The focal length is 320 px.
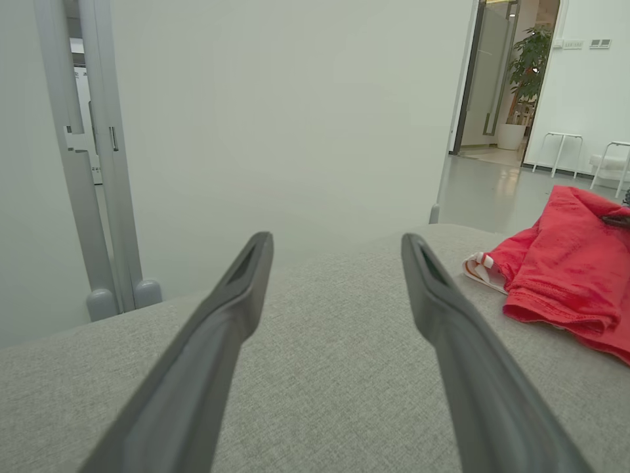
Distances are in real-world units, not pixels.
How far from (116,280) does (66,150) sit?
227 mm

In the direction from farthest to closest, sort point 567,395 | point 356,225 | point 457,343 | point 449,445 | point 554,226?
point 356,225
point 554,226
point 567,395
point 449,445
point 457,343

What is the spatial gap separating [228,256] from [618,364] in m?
0.605

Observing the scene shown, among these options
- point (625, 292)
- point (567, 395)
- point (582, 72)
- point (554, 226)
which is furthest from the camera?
point (582, 72)

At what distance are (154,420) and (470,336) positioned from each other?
6.3 cm

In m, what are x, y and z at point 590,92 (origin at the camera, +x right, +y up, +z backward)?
(2.863, 1.499, -3.087)

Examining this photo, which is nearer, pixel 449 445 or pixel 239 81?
pixel 449 445

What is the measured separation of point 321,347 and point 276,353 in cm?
3.4

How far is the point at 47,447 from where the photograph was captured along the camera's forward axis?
0.555ft

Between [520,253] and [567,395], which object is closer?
[567,395]

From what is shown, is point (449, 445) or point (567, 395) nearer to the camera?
point (449, 445)

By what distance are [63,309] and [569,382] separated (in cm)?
66.9

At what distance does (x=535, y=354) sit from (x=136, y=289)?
0.593m

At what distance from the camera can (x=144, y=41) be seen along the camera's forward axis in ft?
1.519

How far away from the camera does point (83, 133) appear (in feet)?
1.529

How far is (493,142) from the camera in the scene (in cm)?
415.9

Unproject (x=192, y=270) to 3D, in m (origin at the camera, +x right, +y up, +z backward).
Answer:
(-0.237, -0.067, -0.632)

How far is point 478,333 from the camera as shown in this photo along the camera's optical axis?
2.69 inches

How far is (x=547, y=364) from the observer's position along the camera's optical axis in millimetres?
241

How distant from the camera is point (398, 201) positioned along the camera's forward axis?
98.4cm

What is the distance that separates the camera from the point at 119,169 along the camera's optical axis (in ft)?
1.649

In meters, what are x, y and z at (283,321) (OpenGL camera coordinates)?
(-0.027, -0.073, -0.280)

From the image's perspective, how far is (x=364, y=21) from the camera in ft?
2.261
